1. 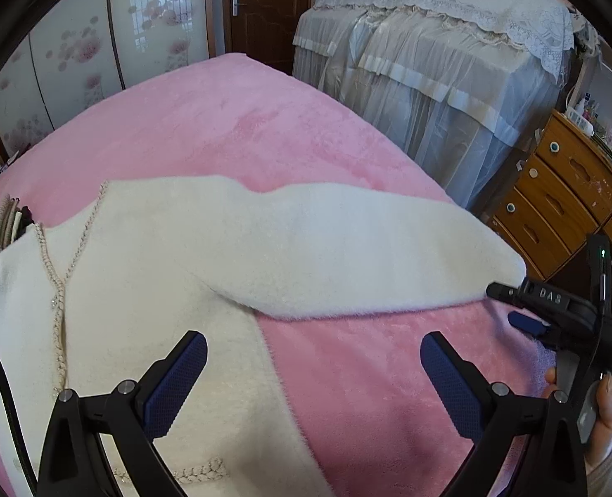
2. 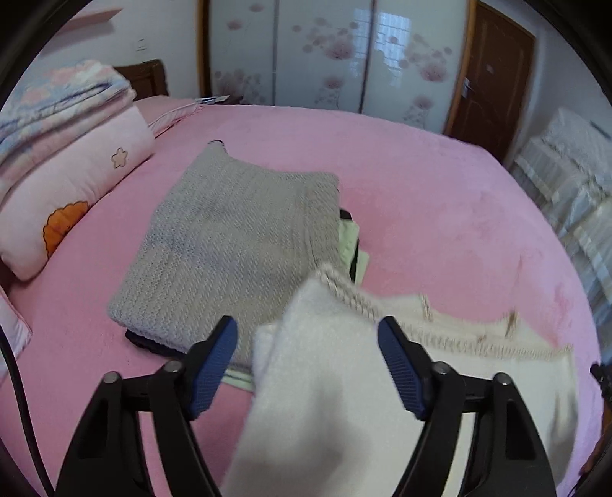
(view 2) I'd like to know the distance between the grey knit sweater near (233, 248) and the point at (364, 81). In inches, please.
69.7 inches.
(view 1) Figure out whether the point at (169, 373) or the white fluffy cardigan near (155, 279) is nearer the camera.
The point at (169, 373).
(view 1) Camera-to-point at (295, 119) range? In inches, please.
17.8 inches.
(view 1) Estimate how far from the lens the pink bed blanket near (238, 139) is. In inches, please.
16.4 inches.
